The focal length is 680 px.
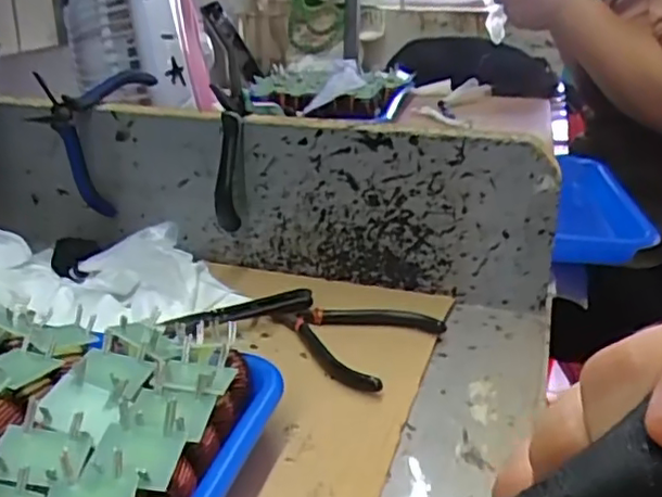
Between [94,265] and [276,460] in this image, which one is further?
[94,265]

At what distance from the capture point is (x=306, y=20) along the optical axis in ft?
4.09

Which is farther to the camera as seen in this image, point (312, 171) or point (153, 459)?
point (312, 171)

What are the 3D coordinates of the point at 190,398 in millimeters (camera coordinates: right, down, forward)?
(-64, 69, 312)

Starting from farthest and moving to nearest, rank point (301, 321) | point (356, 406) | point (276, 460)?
point (301, 321) > point (356, 406) > point (276, 460)

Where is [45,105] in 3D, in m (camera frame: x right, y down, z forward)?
(-0.226, -0.113, 0.538)

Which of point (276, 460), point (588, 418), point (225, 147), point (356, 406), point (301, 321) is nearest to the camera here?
point (588, 418)

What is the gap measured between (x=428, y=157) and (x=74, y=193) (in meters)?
0.30

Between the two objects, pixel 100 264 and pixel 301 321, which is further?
pixel 100 264

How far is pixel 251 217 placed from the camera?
518 millimetres

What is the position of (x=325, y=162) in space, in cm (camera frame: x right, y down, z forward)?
(-0.4, -6.1, 48.1)

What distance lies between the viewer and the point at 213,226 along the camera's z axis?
0.54m

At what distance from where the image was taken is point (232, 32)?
3.933 feet

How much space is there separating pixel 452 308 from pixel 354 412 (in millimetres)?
147

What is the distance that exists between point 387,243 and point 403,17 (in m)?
0.83

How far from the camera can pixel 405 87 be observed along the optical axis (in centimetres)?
102.6

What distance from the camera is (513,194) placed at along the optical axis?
0.45 metres

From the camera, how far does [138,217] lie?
55.3 cm

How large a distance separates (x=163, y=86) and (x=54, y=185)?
149 mm

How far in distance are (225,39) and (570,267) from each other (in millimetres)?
823

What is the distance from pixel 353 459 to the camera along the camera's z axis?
34.1 cm

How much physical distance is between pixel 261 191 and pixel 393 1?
2408mm

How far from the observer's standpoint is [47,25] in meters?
0.95
